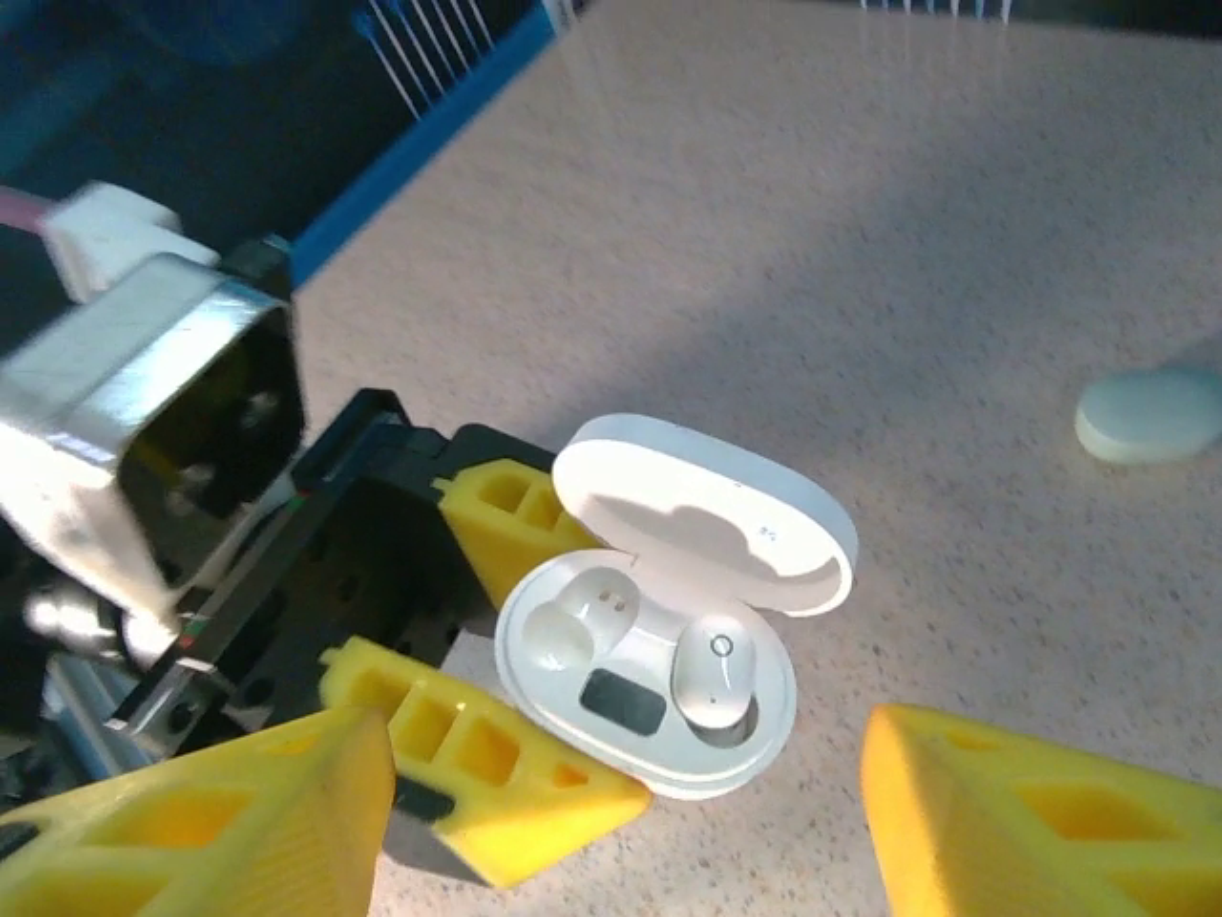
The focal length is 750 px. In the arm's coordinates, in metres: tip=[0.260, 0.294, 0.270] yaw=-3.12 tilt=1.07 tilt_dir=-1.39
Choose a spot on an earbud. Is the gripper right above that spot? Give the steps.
Earbud: pixel (716, 673)
Where the gripper would land: (698, 804)
Error right in the image ~ 0.005 m
Error up in the image ~ 0.022 m
Image right, in the arm's axes = (cos(yaw), sin(yaw)) = (cos(-3.12), sin(-3.12)) = (-1.000, -0.022)
Image up, in the arm's axes = (-sin(yaw), cos(yaw)) = (0.022, -1.000)
Move = error right * image right + error up * image up = 0.005 * (-1.000, -0.022) + 0.022 * (0.022, -1.000) = (-0.005, -0.022) m
Goal = tip + move = (0.260, 0.294) + (-0.005, -0.022) = (0.255, 0.272) m
Distance to move = sqrt((-0.005)**2 + (-0.022)**2) = 0.023 m
Lined up (within 0.02 m)? 0.023 >= 0.02, so no
